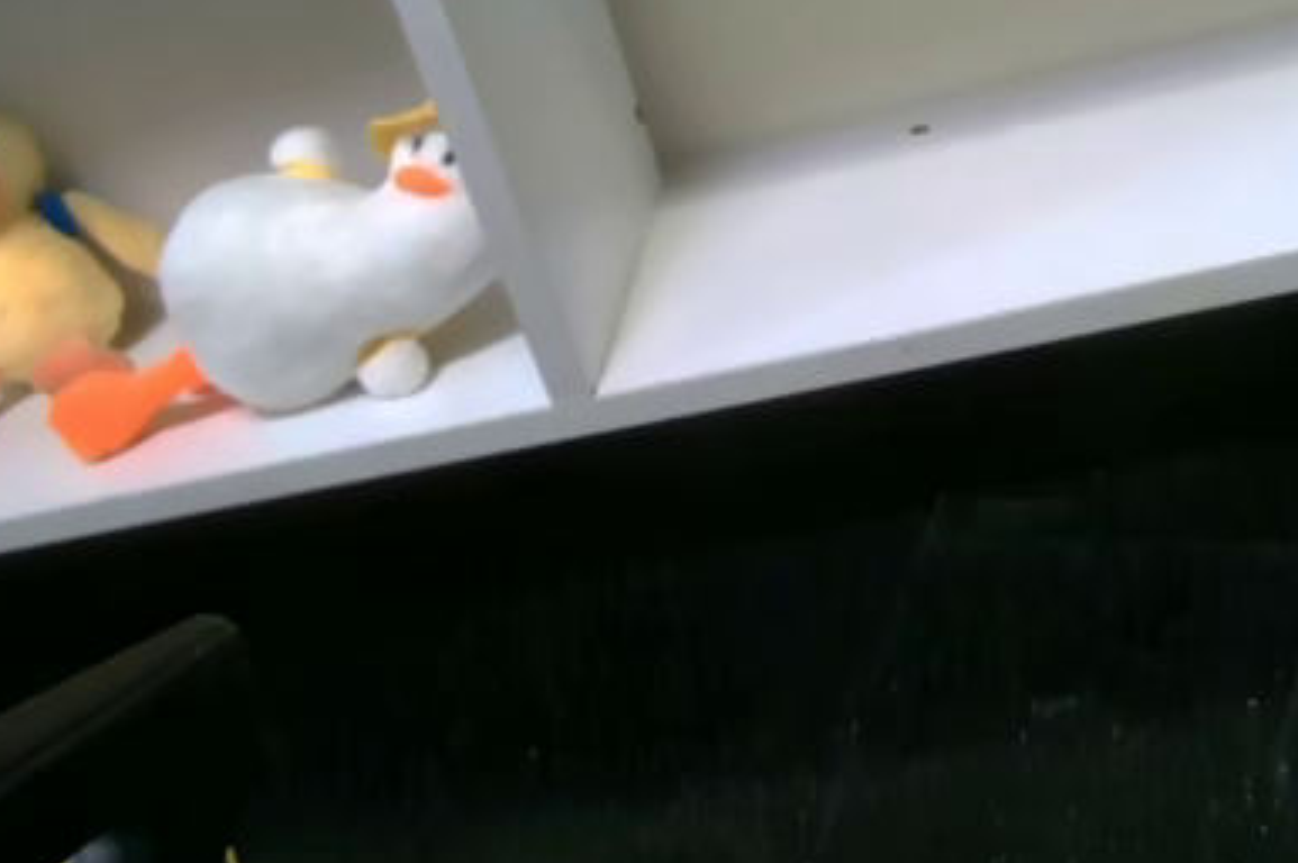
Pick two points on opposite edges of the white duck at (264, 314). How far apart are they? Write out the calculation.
True span ≈ 7.5 cm
Endpoints: (237, 180), (284, 411)
Span in the image = √((284 − 237)² + (411 − 180)²) = 236 px
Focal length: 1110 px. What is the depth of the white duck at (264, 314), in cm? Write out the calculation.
Depth = focal length × true span / span in the image = 1110 × 7.5 / 236 = 35.3 cm
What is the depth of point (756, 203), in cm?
42.0
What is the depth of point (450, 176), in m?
0.336
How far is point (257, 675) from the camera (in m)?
0.394
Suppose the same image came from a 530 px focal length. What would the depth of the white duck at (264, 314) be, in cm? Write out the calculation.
Depth = focal length × true span / span in the image = 530 × 7.5 / 236 = 16.8 cm
